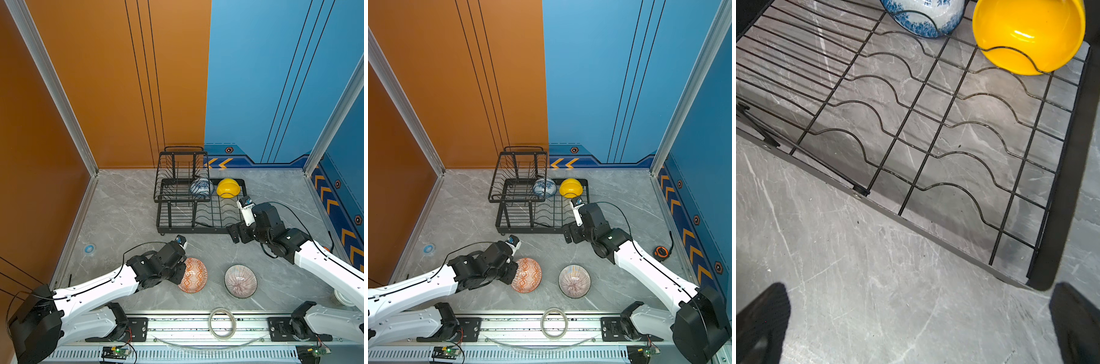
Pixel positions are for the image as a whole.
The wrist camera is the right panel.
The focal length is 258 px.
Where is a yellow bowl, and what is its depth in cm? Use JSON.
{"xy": [1027, 13], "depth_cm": 28.8}
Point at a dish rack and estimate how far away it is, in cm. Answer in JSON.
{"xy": [1076, 165], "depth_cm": 21.6}
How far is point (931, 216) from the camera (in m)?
0.261
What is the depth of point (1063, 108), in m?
0.284
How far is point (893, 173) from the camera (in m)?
0.255
